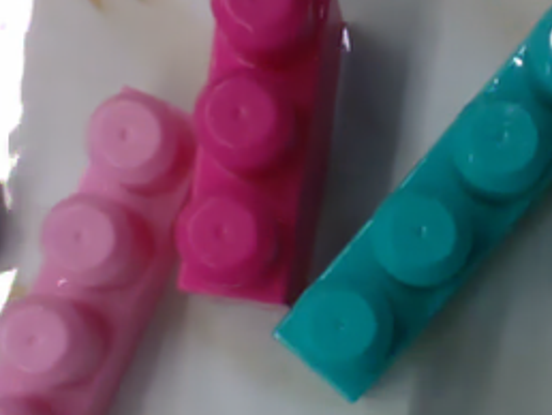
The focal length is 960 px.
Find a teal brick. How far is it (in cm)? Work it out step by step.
Position in the image: (463, 195)
Edge pixels: (424, 156), (510, 230)
Size in pixels = √((510 - 424)² + (230 - 156)²) = 113 px
True size ≈ 3.1 cm
Distance = focal length × true size / size in pixels = 960 × 3.1 / 113 = 26.3 cm
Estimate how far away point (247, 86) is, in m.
0.252
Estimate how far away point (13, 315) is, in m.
0.274
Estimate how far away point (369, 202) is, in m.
0.309
